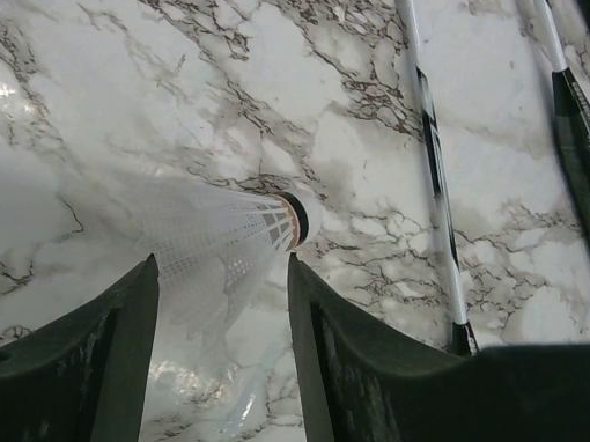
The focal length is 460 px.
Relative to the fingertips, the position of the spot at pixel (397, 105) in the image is higher.
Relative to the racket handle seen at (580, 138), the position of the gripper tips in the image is lower.
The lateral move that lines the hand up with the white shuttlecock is 4 millimetres left.
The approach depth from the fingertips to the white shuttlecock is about 36 millimetres.
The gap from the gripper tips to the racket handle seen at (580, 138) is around 270 millimetres.
